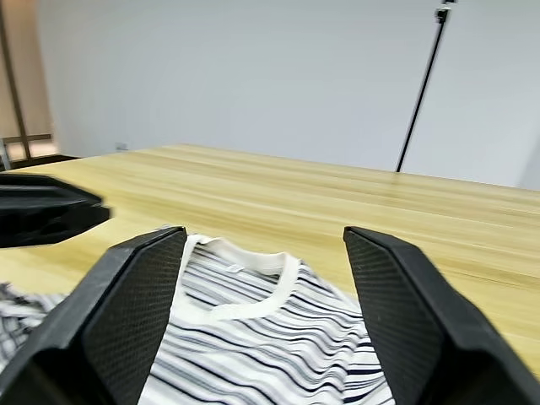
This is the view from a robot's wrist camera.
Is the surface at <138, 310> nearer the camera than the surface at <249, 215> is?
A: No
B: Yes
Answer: B
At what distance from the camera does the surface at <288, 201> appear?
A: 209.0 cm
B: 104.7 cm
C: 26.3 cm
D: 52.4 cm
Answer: D
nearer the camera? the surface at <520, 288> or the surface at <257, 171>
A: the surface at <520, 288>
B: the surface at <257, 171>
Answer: A
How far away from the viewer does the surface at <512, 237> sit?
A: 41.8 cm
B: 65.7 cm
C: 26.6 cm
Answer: A
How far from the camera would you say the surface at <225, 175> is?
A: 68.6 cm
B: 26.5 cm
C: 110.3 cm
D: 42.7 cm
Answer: A
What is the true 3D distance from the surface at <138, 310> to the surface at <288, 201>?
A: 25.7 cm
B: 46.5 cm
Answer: B
